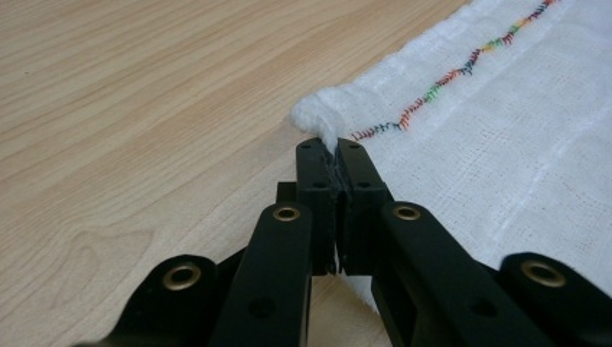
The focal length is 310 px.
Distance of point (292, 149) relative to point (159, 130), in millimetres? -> Roughly 59 mm
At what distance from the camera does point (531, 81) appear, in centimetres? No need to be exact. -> Roughly 16 cm
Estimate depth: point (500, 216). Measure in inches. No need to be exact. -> Roughly 5 in
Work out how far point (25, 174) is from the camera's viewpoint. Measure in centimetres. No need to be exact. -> Roughly 12 cm
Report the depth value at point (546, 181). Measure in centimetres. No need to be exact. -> Roughly 14 cm
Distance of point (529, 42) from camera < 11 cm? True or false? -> False
